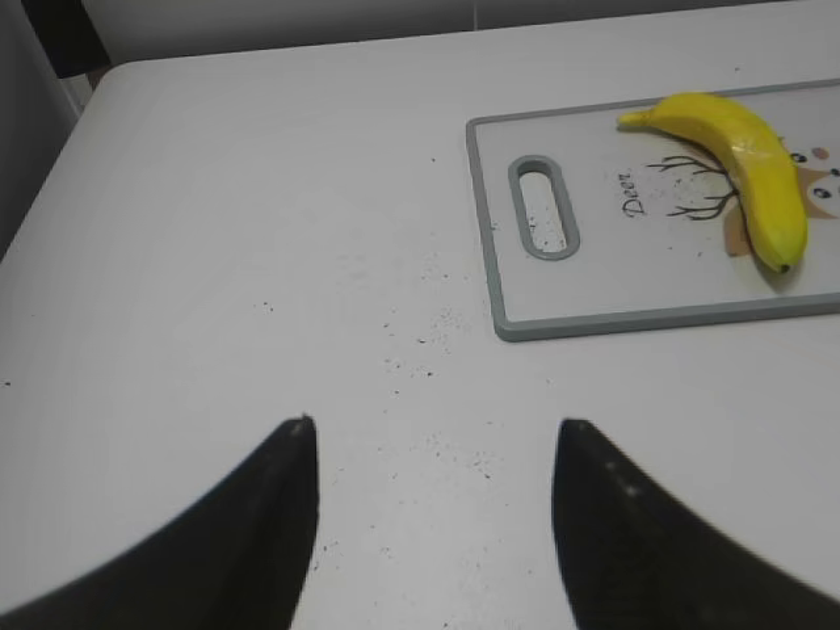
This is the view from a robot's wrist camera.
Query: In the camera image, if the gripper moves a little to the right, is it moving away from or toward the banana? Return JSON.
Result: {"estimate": "toward"}
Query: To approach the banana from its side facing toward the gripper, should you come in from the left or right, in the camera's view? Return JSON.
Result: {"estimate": "left"}
